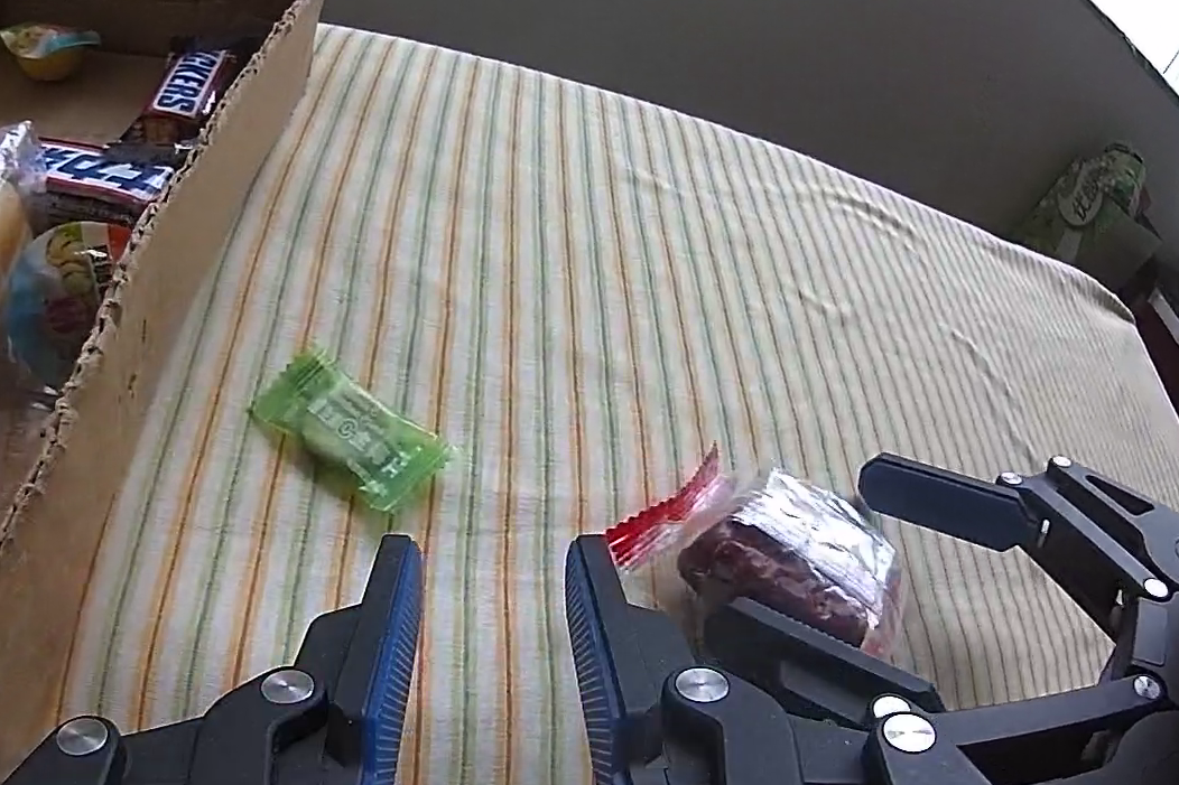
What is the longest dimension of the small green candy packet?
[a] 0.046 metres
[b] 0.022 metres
[a]
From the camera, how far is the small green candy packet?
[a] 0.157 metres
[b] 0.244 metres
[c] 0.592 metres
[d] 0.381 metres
[a]
